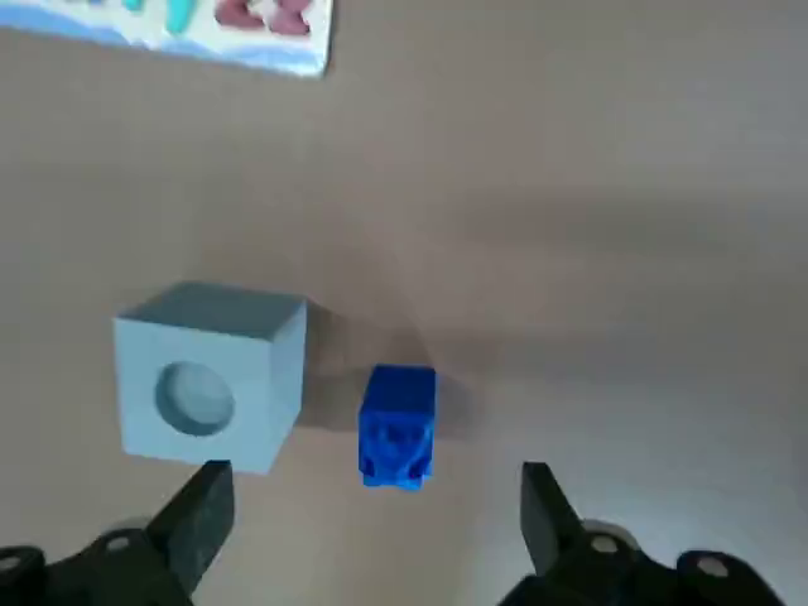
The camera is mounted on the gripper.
Suppose the length of the round hollow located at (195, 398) minus the length of the block located at (208, 354) came out above zero. Must something have gone wrong?

Yes

Sorting the image centre and the round hollow by x ascending, which comes first, the object or the centre?

The object

